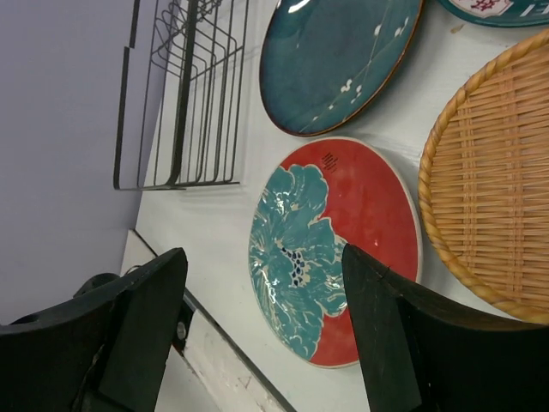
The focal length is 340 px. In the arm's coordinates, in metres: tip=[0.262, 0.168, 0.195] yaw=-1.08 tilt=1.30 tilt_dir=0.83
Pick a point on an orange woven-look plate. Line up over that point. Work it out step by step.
Orange woven-look plate: at (493, 172)
Going straight down, the gripper lands at: (442, 270)
Error right in the picture ≈ 0.050 m
Error up in the picture ≈ 0.062 m
Picture right, in the arm's axes = (cos(yaw), sin(yaw)) = (cos(-1.08), sin(-1.08)) = (0.471, -0.882)
Picture up, in the arm's axes = (-sin(yaw), cos(yaw)) = (0.882, 0.471)
Move = error right · picture right + error up · picture up = 0.050 · (0.471, -0.882) + 0.062 · (0.882, 0.471) = (0.078, -0.015) m
Goal = tip + move = (0.262, 0.168) + (0.078, -0.015) = (0.340, 0.153) m
Length of the move = √(0.078² + (-0.015)²) = 0.079 m
Lined up already (within 0.02 m)? 0.079 ≥ 0.02, so no
